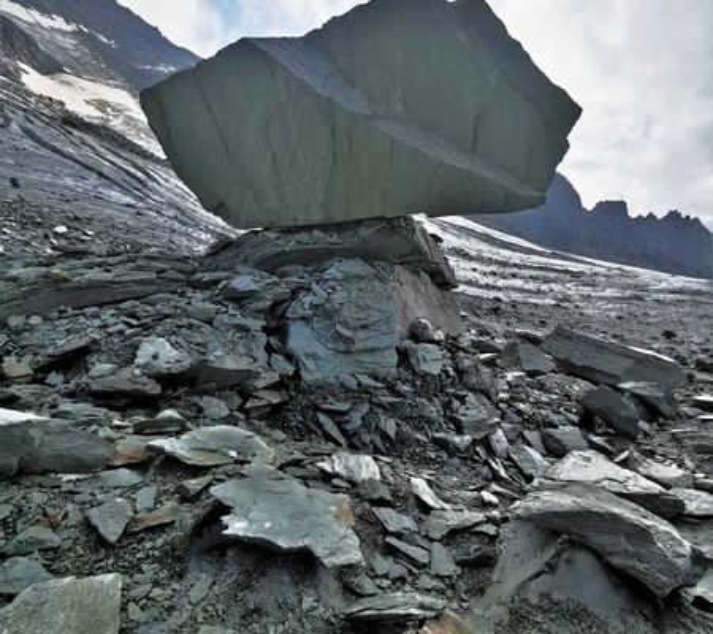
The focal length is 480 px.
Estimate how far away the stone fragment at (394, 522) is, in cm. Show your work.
Endpoints: (371, 509), (417, 530)
True size: about 26.2 cm
Size in the image = sqrt((417 - 371)^2 + (530 - 509)^2) = 51 px
Depth = focal length * true size / size in the image = 480 * 26.2 / 51 = 246.6 cm
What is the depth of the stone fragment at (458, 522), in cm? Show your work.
Endpoints: (427, 536), (484, 514)
True size: about 34.0 cm
Size in the image = sqrt((484 - 427)^2 + (536 - 514)^2) = 61 px
Depth = focal length * true size / size in the image = 480 * 34.0 / 61 = 267.5 cm
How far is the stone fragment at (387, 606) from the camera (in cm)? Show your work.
Endpoints: (346, 608), (445, 608)
True size: about 38.9 cm
Size in the image = 445 - 346 = 99 px
Depth = focal length * true size / size in the image = 480 * 38.9 / 99 = 188.6 cm
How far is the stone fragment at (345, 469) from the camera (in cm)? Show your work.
Endpoints: (316, 464), (381, 475)
True size: about 39.4 cm
Size in the image = sqrt((381 - 316)^2 + (475 - 464)^2) = 66 px
Depth = focal length * true size / size in the image = 480 * 39.4 / 66 = 286.5 cm
